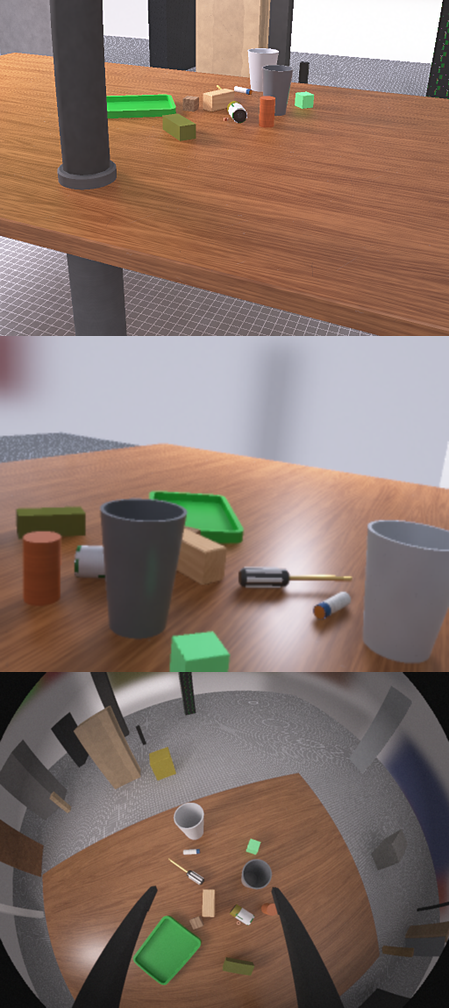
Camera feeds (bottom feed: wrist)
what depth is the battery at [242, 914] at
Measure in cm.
36.3cm, roughly.
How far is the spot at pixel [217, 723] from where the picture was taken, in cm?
I'd estimate 184.1cm.
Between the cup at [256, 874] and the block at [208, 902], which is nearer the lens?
I'd say the block.
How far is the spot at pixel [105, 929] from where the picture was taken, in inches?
Estimated at 13.7in.
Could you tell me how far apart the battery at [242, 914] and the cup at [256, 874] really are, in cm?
I get 12.2cm.
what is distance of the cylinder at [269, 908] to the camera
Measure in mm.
Roughly 343mm.
